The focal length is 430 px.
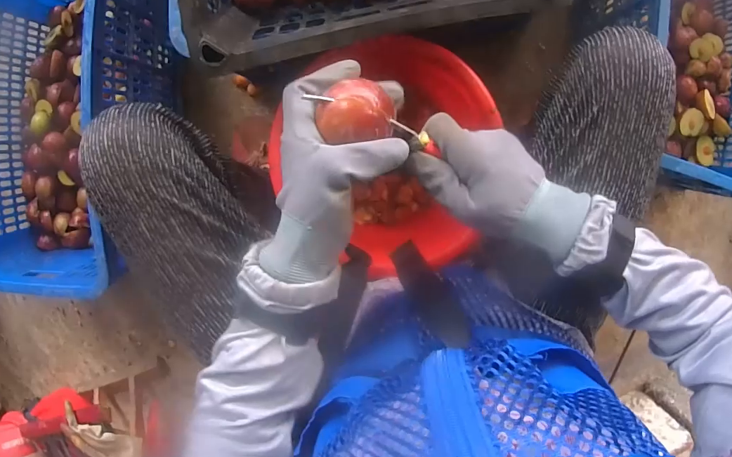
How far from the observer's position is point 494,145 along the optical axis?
0.279 meters

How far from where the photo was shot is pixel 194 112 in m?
0.745

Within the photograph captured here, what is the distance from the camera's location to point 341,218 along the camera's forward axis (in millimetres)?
267

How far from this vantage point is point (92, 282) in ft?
1.577

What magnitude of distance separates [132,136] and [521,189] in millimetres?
294

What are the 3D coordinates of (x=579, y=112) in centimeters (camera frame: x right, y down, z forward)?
(17.9, -9.5, 32.1)

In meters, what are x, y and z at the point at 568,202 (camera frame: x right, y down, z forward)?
(0.147, -0.016, 0.289)

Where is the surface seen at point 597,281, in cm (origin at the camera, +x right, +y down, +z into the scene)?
(21.1, 5.4, 35.4)

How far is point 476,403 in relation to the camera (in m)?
0.183

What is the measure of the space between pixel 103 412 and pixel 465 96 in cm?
74.1

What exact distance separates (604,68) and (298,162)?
0.836ft

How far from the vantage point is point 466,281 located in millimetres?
367

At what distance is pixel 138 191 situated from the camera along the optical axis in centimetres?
30.1

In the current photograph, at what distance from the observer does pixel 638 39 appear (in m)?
0.280

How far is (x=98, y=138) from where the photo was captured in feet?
0.941
